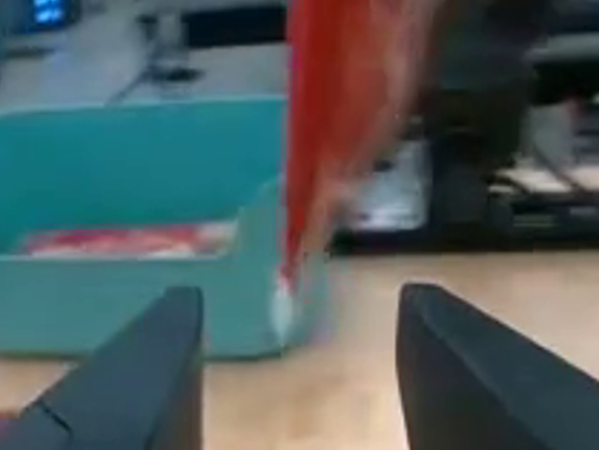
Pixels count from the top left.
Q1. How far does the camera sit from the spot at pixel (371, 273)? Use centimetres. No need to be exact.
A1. I'd say 66 cm.

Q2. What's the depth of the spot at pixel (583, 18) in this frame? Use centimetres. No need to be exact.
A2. Depth: 102 cm.

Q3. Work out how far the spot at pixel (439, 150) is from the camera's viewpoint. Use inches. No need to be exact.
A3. 27 in from the camera.

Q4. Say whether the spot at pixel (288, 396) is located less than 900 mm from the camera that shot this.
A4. Yes.

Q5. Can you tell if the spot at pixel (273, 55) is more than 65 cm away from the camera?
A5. Yes.

